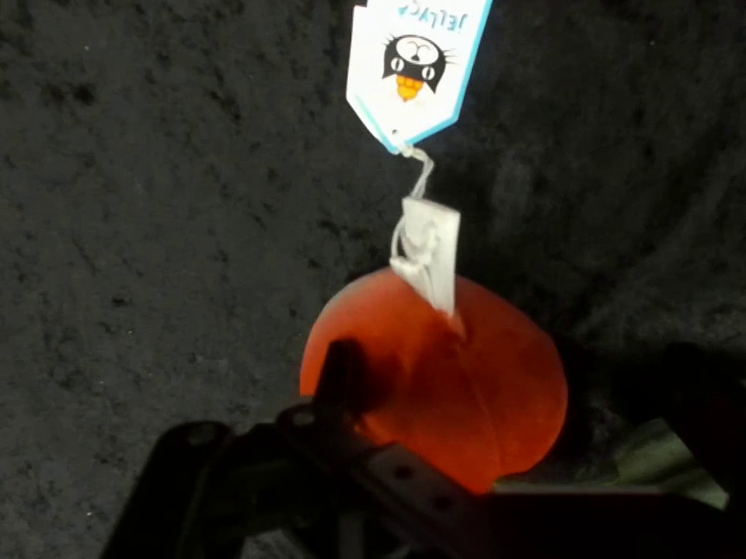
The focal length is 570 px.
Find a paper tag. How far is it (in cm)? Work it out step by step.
Position in the image: (416, 36)
Edge pixels: (349, 67), (469, 79)
Span in the image = sqrt((469 - 349)**2 + (79 - 67)**2) = 121 px
Physical span ~ 3.7 cm
Depth = focal length * physical span / span in the image = 570 * 3.7 / 121 = 17.4 cm
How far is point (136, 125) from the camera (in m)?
0.19
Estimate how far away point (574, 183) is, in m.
0.19
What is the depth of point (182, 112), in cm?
18.4
